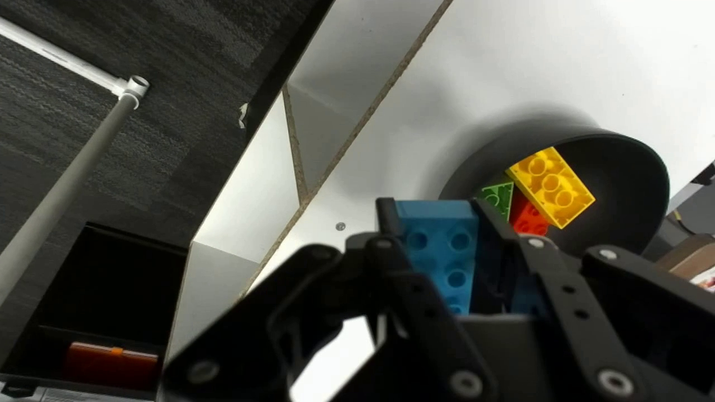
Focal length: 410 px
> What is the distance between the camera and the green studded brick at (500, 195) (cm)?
Its depth is about 30.2 cm.
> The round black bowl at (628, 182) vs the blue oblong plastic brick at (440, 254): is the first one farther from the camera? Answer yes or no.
yes
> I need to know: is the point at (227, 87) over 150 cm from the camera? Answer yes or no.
no
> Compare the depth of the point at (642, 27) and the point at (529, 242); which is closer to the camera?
The point at (529, 242), it seems.
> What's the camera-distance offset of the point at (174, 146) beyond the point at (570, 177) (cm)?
Around 78.3 cm deeper.
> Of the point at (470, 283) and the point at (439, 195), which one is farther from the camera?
The point at (439, 195) is farther.
